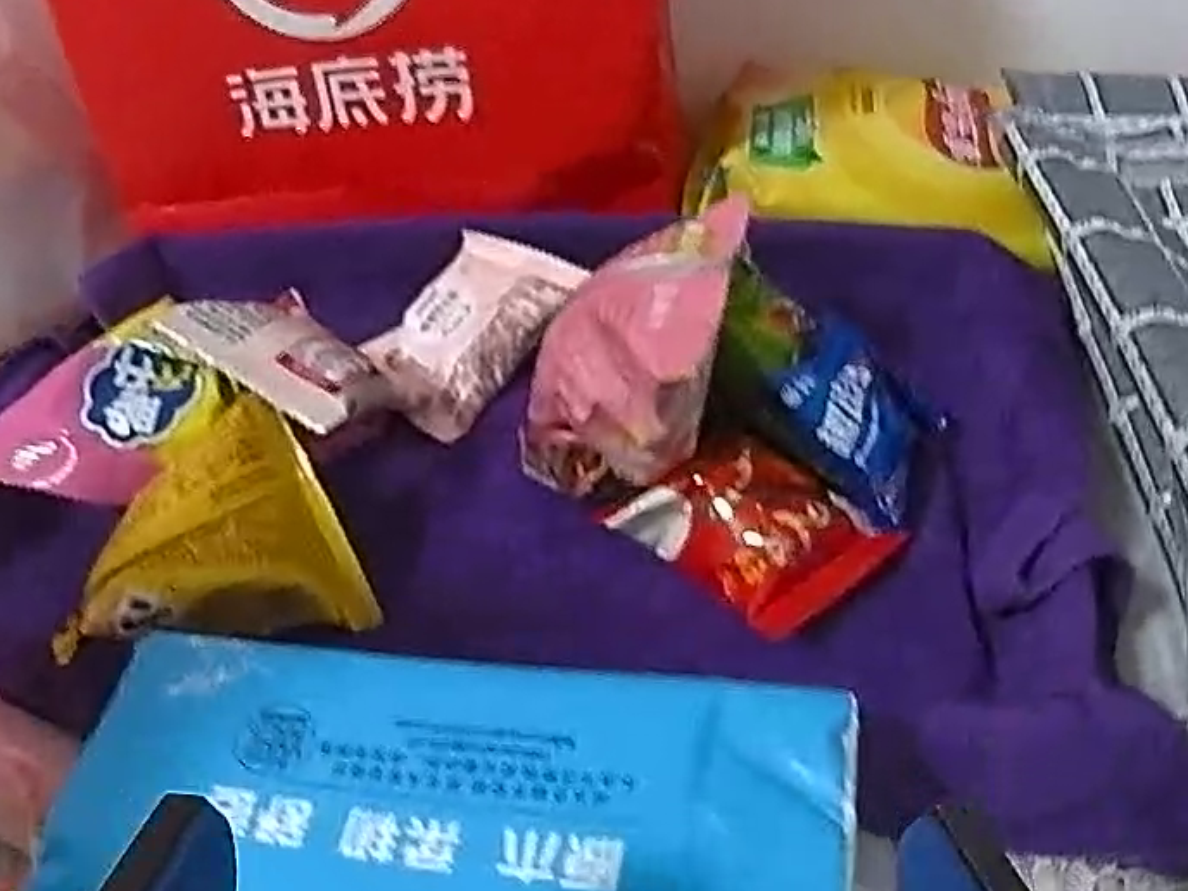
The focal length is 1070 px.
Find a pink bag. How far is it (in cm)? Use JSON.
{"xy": [638, 361], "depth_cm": 25.0}
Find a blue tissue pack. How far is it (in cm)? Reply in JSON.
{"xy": [491, 879], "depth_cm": 17.0}
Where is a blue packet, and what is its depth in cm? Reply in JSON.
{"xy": [845, 413], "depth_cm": 27.1}
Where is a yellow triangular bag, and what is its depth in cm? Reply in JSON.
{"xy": [232, 543], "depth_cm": 25.9}
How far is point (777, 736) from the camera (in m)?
0.185
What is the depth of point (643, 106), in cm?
34.1
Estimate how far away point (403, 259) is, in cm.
38.4
